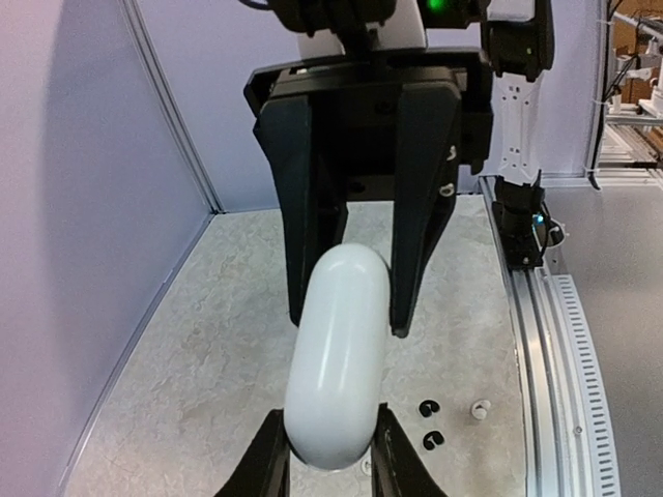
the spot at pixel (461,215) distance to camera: 711mm
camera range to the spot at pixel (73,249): 549mm
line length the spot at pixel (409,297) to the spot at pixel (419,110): 59mm
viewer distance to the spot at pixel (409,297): 99mm
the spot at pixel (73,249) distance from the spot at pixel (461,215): 786mm
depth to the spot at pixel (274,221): 858mm
